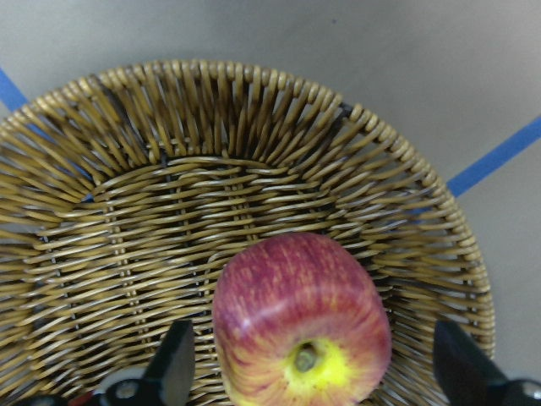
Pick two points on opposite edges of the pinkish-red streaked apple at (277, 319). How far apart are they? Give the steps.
Physical size ≈ 6.4 cm
Edge pixels: (213, 319), (387, 319)
Apparent size = 387 − 213 = 174 px
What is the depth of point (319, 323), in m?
0.131
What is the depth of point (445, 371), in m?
0.128
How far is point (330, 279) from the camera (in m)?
0.133
